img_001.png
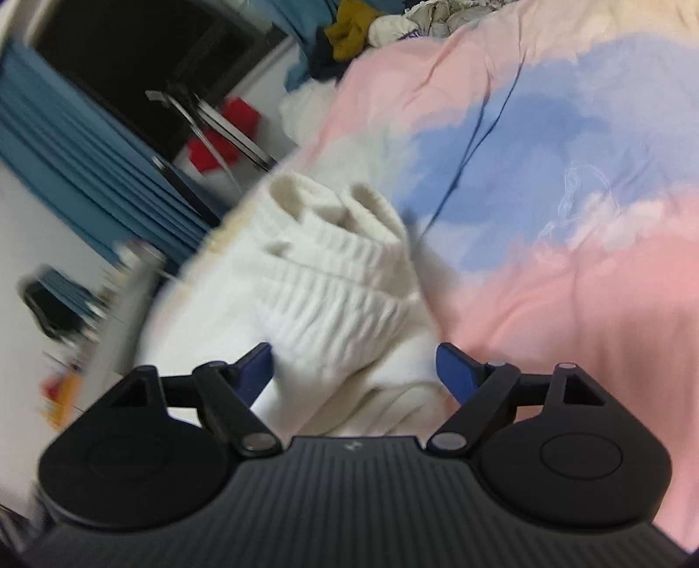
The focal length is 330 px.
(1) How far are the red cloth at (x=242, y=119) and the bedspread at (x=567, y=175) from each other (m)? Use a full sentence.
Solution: The distance from the red cloth at (x=242, y=119) to the bedspread at (x=567, y=175) is 1.569 meters.
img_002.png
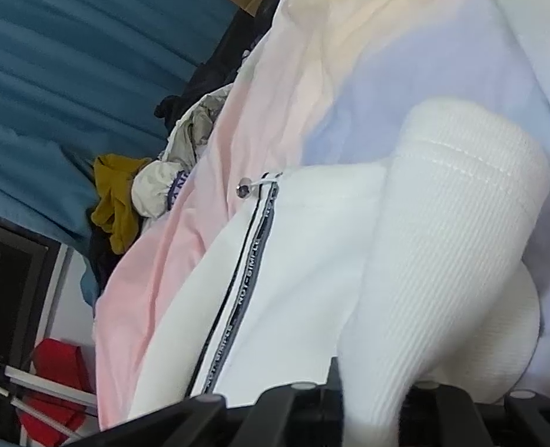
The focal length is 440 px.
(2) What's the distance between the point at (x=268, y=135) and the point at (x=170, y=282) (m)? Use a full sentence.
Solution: The vector from the point at (x=268, y=135) to the point at (x=170, y=282) has a length of 0.170 meters.
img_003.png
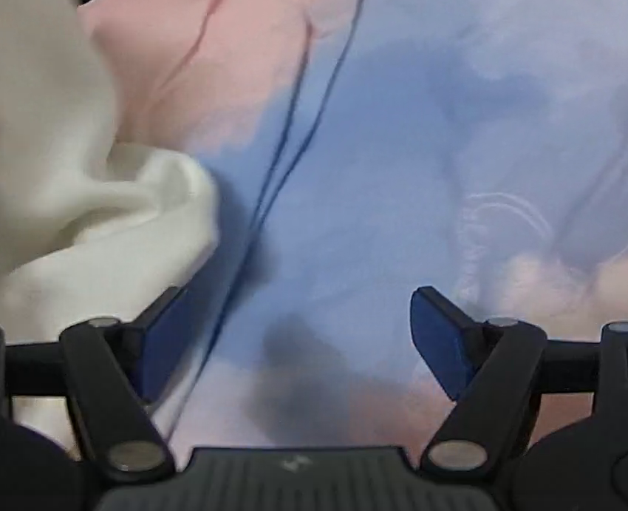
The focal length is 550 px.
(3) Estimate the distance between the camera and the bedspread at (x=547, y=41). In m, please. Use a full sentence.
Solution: Looking through the camera, the bedspread at (x=547, y=41) is about 0.217 meters away.
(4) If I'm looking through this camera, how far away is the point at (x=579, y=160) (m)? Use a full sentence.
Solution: The camera sees the point at (x=579, y=160) at a depth of 0.184 meters.
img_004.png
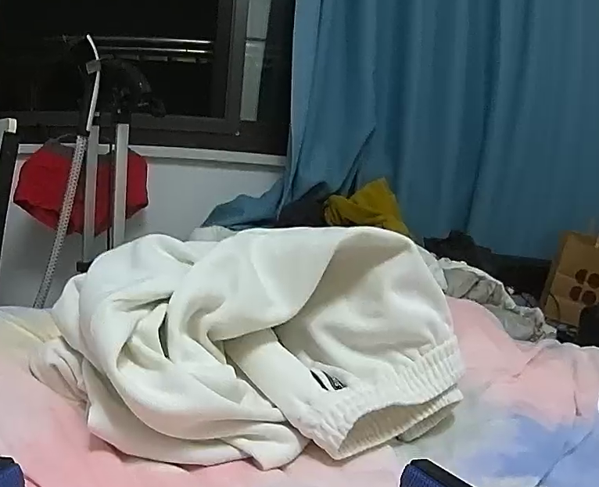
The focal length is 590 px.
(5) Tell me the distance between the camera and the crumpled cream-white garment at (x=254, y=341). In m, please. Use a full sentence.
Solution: In camera coordinates, the crumpled cream-white garment at (x=254, y=341) has a depth of 0.551 meters.
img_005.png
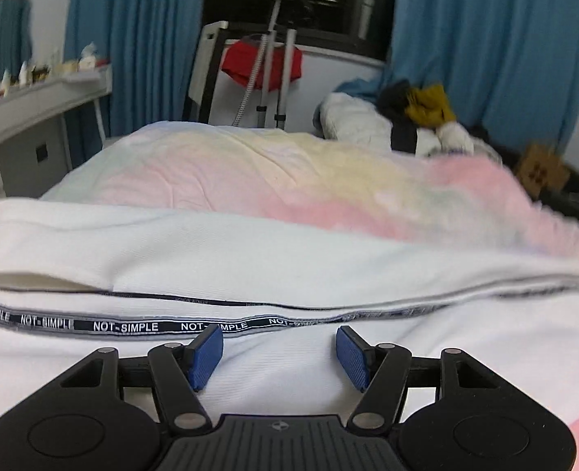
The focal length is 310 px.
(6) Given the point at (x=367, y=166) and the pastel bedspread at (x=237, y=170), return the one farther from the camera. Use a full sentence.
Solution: From the camera's viewpoint, the farther of the point at (x=367, y=166) and the pastel bedspread at (x=237, y=170) is the point at (x=367, y=166).
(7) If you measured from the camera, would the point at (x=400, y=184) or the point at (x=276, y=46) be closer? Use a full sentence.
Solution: Of the two, the point at (x=400, y=184) and the point at (x=276, y=46), the one nearest the camera is the point at (x=400, y=184).
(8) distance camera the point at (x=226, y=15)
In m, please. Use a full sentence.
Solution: The depth at the point at (x=226, y=15) is 1.442 meters.
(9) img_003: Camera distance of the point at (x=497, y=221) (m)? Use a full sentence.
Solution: Measured from the camera, the point at (x=497, y=221) is 0.189 meters away.
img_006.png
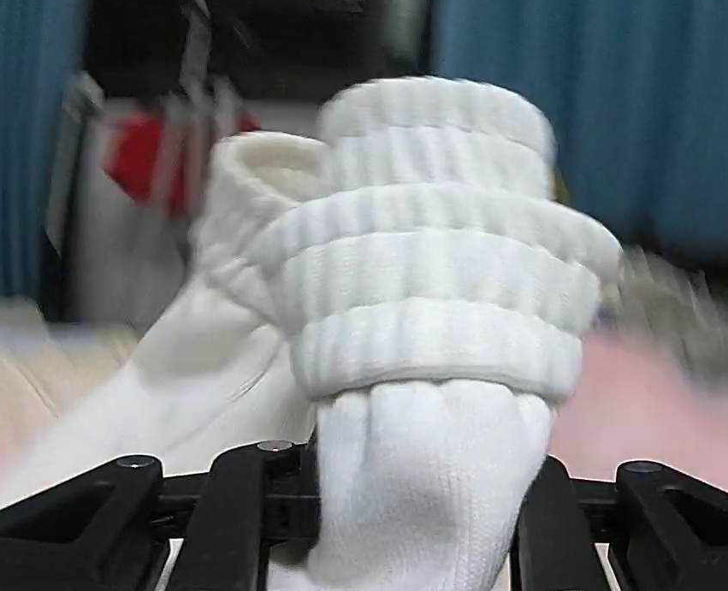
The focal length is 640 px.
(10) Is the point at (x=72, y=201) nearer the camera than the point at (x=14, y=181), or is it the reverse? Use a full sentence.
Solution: Of the point at (x=72, y=201) and the point at (x=14, y=181), the lower depth value goes to the point at (x=72, y=201).
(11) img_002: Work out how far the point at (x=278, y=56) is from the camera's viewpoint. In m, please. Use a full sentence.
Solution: The camera sees the point at (x=278, y=56) at a depth of 0.448 meters.
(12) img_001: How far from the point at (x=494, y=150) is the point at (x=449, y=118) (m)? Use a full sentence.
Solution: The point at (x=449, y=118) and the point at (x=494, y=150) sit about 0.077 meters from each other.
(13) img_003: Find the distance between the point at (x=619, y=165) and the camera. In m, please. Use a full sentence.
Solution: From where the picture was taken, the point at (x=619, y=165) is about 0.174 meters away.
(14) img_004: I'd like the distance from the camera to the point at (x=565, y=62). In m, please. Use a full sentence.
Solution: From where the picture was taken, the point at (x=565, y=62) is about 1.956 meters away.
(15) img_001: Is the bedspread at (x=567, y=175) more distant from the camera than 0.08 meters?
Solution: yes
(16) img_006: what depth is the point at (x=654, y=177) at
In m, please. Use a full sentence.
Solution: The range from the camera to the point at (x=654, y=177) is 1.626 meters.
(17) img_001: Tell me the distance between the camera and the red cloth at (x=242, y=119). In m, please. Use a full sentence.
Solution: Seen from the camera, the red cloth at (x=242, y=119) lies at a depth of 1.392 meters.
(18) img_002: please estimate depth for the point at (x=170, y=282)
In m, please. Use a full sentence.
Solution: The point at (x=170, y=282) appears at a camera distance of 0.422 meters.
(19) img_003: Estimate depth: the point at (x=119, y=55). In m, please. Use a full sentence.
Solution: From the lens, the point at (x=119, y=55) is about 0.375 meters away.
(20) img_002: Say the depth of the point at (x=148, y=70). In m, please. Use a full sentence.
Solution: The distance between the lens and the point at (x=148, y=70) is 1.532 meters.
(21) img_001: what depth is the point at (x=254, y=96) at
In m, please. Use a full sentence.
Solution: The camera sees the point at (x=254, y=96) at a depth of 1.405 meters.
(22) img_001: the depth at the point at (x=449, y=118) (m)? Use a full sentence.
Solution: The range from the camera to the point at (x=449, y=118) is 0.293 meters.
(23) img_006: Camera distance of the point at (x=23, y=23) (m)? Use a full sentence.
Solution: From where the picture was taken, the point at (x=23, y=23) is about 1.540 meters away.
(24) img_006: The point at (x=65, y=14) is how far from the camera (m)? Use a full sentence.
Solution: The distance from the camera to the point at (x=65, y=14) is 1.534 meters.
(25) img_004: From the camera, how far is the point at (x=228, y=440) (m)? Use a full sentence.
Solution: The point at (x=228, y=440) has a depth from the camera of 0.470 meters.
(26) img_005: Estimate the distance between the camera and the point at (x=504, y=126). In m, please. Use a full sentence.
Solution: Looking through the camera, the point at (x=504, y=126) is about 1.475 meters away.
